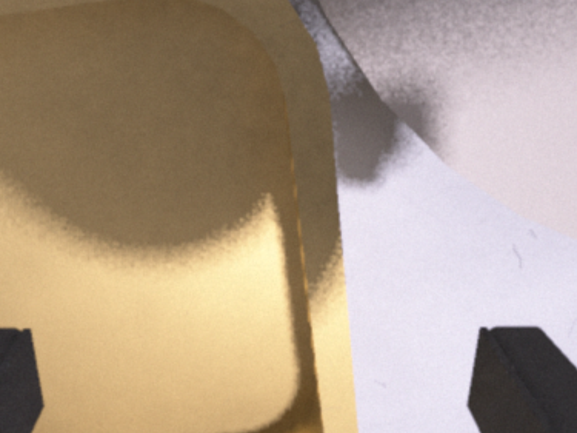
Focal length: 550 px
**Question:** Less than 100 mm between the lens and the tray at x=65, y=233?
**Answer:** no

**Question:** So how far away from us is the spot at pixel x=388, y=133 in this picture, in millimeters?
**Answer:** 142

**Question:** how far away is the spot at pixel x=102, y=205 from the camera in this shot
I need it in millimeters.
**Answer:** 144

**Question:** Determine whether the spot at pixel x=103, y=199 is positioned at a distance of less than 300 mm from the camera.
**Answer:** yes

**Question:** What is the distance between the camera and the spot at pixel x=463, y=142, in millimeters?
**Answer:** 129

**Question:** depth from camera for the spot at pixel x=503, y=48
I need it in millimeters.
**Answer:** 123

